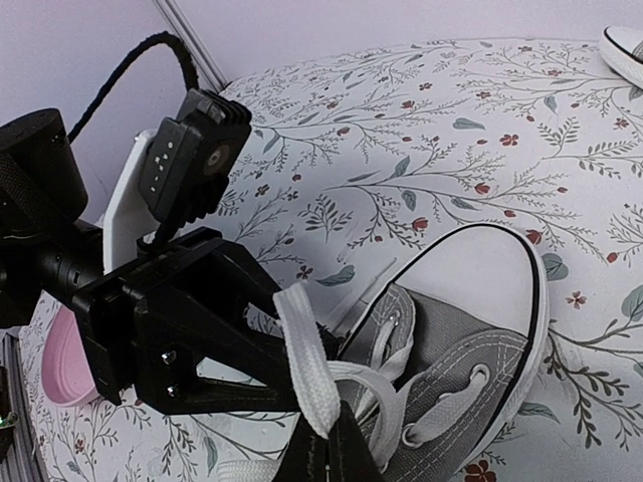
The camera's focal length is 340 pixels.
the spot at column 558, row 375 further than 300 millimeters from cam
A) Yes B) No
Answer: B
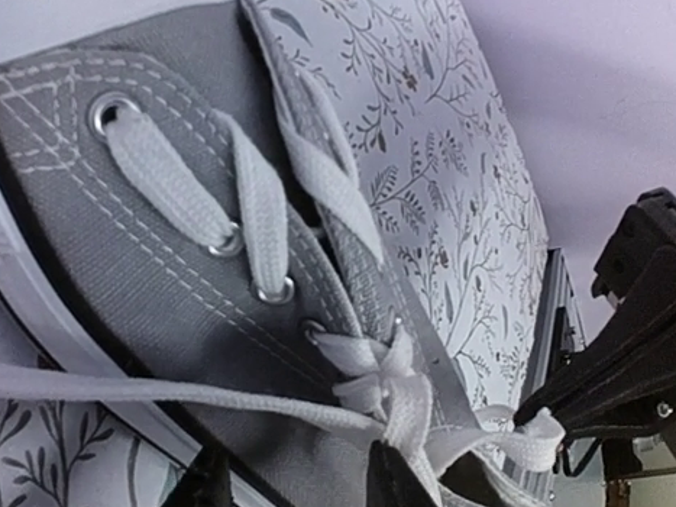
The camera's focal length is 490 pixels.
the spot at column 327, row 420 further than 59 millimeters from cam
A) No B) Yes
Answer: B
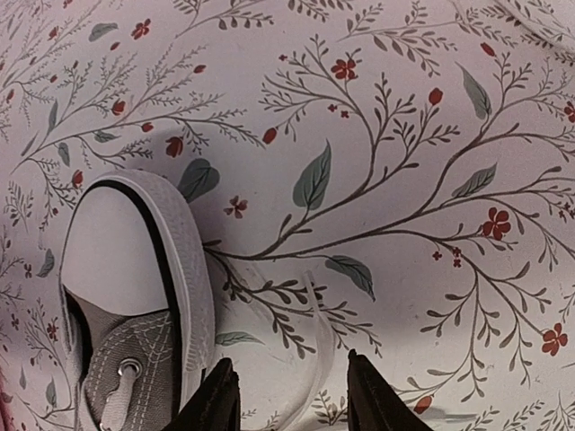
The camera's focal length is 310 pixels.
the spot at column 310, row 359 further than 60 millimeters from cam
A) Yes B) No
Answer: A
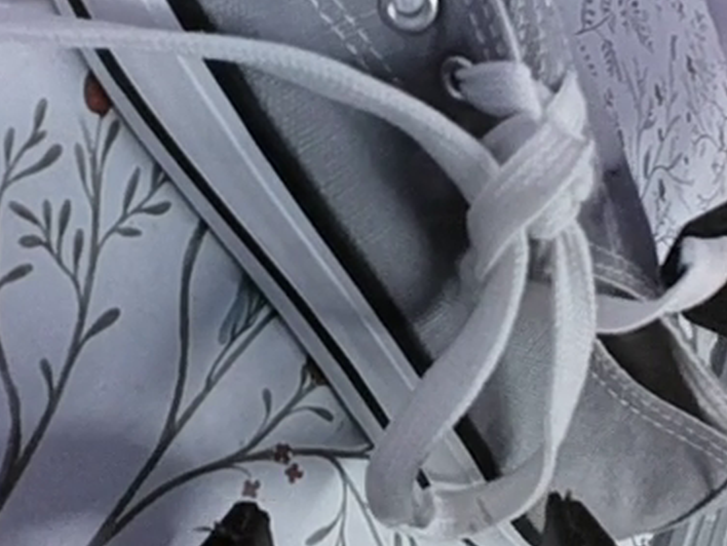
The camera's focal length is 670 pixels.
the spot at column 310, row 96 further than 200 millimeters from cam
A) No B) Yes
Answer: A
